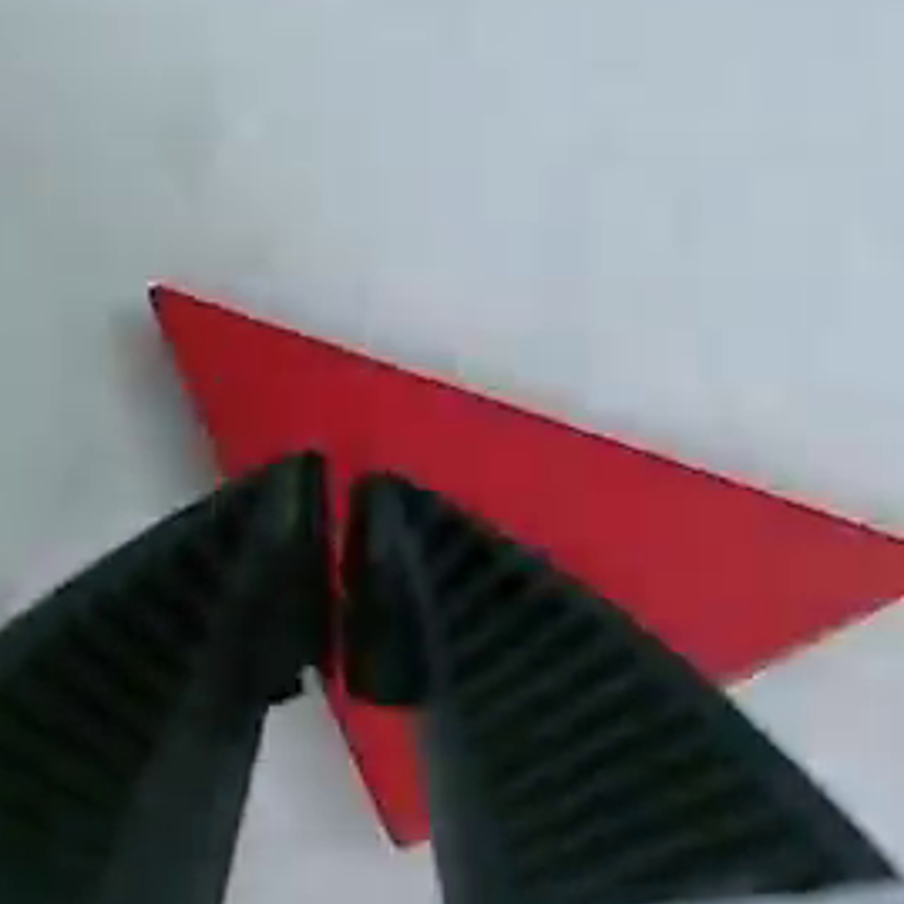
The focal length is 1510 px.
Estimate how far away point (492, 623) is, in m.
0.11
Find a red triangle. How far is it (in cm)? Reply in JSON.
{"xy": [730, 569], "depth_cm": 17.0}
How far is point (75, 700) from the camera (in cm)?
9.8
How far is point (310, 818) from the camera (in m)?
0.17
